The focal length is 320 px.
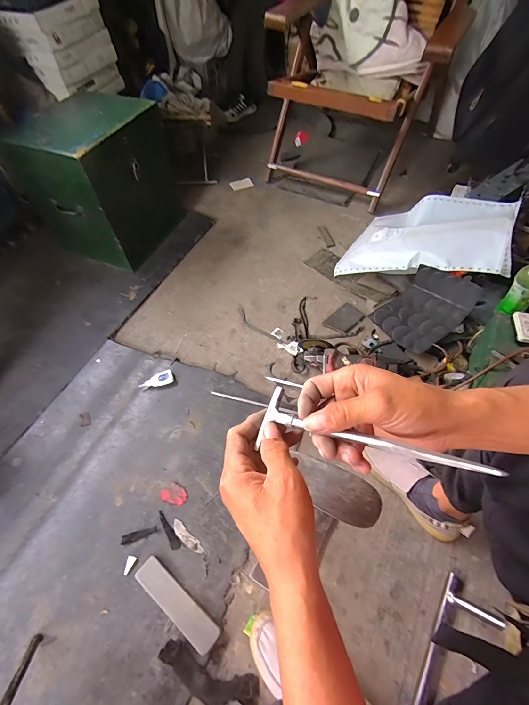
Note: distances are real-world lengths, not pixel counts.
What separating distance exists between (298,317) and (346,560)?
0.637 metres

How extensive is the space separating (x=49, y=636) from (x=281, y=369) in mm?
708

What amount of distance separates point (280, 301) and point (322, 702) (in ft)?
3.007

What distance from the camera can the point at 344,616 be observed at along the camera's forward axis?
570mm

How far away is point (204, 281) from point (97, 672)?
3.084ft

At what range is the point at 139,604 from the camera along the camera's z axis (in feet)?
1.890

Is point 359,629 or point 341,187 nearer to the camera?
point 359,629

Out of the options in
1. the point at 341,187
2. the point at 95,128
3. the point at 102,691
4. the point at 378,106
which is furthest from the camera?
the point at 341,187

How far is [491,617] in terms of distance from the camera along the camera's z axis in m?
0.513

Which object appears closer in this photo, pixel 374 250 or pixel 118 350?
pixel 118 350

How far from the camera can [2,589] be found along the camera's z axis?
58.1 cm

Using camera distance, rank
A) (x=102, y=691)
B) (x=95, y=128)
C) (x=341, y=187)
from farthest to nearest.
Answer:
(x=341, y=187)
(x=95, y=128)
(x=102, y=691)

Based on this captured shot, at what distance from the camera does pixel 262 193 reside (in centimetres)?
124.4

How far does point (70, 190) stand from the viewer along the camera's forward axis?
0.833m

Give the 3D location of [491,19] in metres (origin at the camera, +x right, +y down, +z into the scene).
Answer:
(0.594, -0.870, 0.869)

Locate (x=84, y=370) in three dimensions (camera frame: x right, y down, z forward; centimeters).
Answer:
(-48.1, 5.0, 84.9)

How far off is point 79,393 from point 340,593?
745mm

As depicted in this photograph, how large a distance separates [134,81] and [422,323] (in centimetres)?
132.1

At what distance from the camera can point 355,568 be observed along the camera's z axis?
613 mm

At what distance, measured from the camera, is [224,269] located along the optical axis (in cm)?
109.5

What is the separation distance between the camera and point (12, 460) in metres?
0.715

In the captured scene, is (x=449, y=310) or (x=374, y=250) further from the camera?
(x=374, y=250)

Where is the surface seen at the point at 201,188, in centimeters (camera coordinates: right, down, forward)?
(-24.4, -63.5, 125.8)
